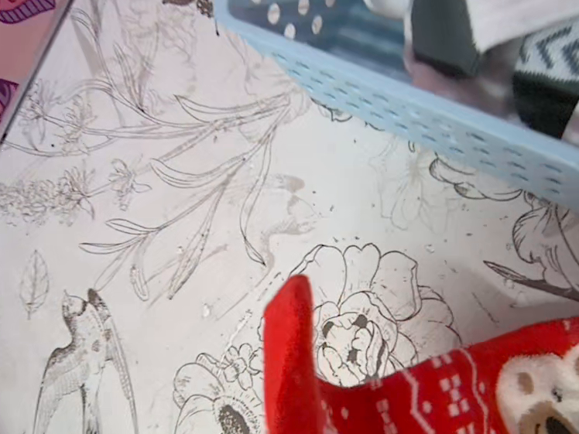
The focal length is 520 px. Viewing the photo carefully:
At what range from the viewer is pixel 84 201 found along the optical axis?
15.43 inches

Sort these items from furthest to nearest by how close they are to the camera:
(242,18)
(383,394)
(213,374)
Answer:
(213,374) → (242,18) → (383,394)

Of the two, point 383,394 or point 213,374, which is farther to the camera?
point 213,374

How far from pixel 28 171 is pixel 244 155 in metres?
0.213

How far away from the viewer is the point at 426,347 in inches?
9.83

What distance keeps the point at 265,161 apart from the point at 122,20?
184mm

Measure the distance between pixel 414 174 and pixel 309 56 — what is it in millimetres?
87

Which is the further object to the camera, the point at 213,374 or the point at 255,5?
the point at 213,374

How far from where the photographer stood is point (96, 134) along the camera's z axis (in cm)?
40.5

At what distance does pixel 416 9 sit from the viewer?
228 millimetres

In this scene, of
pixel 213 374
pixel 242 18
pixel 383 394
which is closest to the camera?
pixel 383 394

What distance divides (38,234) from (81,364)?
113 millimetres

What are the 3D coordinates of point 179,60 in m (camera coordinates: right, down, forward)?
(-0.077, -0.098, 0.382)

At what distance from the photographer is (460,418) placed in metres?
0.184

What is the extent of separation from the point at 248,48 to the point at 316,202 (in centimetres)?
11.5

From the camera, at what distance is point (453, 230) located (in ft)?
0.853

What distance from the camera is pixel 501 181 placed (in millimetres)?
257

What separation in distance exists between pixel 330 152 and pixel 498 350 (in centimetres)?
14.3

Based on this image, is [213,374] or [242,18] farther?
[213,374]

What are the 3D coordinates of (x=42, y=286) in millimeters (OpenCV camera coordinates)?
(-190, 51, 391)

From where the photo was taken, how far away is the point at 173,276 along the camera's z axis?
33.4cm

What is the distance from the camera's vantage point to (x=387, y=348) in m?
0.258

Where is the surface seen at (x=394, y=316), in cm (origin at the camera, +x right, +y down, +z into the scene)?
(5.3, 4.8, 26.1)
